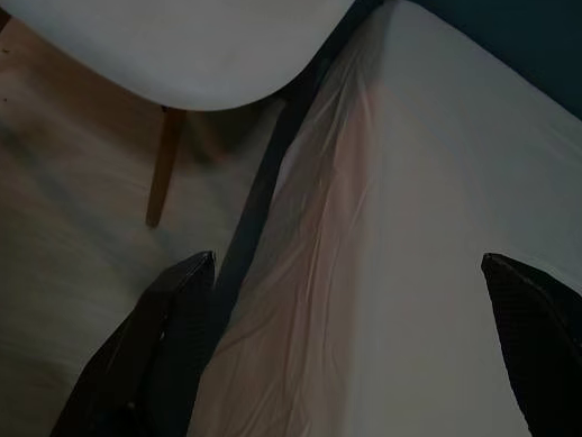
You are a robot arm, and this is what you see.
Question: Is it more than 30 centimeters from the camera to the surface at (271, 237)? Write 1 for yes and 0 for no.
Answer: 1

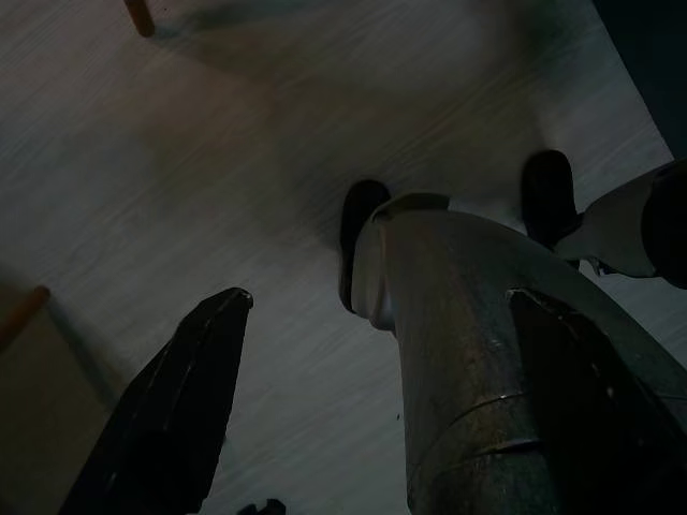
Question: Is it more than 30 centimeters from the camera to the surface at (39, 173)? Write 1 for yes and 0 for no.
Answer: 1

